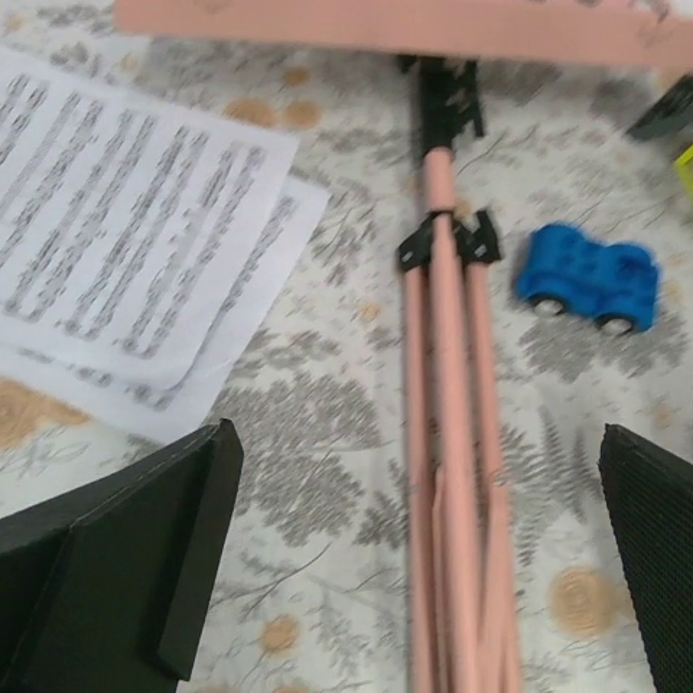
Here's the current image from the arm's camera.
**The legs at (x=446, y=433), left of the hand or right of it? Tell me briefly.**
Right, as far as I can tell.

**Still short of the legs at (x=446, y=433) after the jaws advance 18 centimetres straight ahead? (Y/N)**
N

